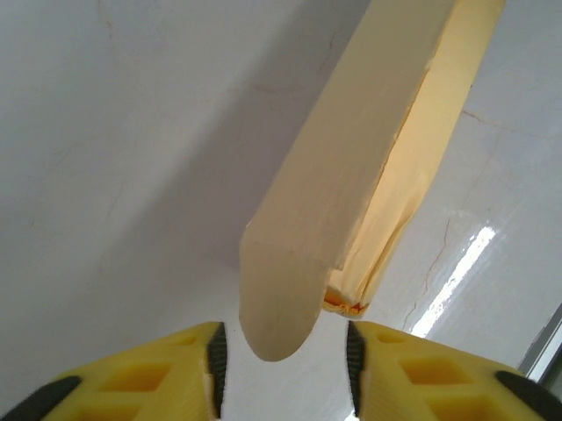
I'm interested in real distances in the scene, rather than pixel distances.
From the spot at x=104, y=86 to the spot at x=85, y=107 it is 2 centimeters.
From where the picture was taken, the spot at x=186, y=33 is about 24 centimeters away.
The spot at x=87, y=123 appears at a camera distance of 22 centimeters.
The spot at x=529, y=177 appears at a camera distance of 23 centimeters.
